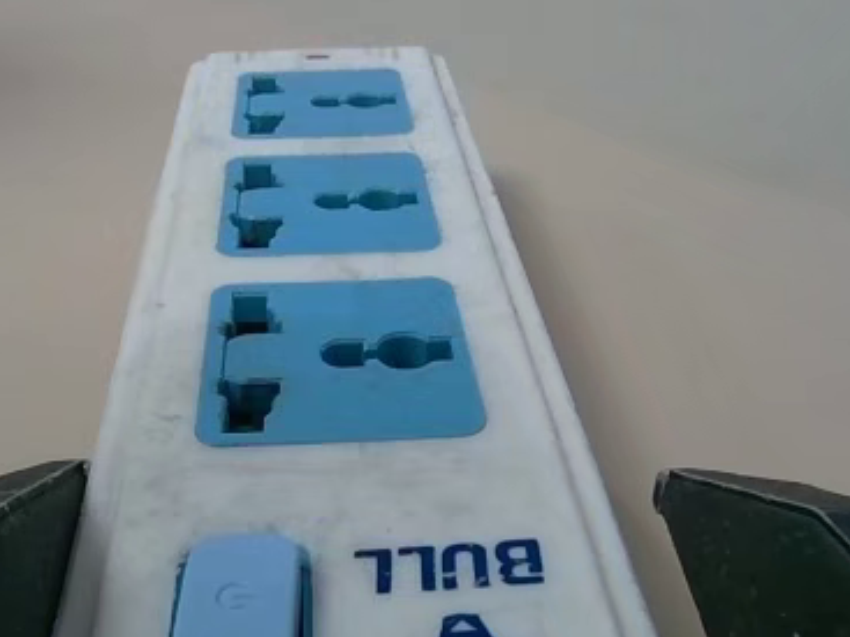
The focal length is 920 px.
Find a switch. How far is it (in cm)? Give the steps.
Position in the image: (237, 619)
Edges: (175, 623), (300, 626)
Size in the image = √((300 − 175)² + (626 − 623)²) = 125 px
Real size ≈ 1.1 cm
Depth = focal length × real size ÷ size in the image = 920 × 1.1 ÷ 125 = 8.1 cm
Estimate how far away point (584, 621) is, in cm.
8.0
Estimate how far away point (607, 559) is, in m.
0.09
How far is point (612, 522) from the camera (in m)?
0.09
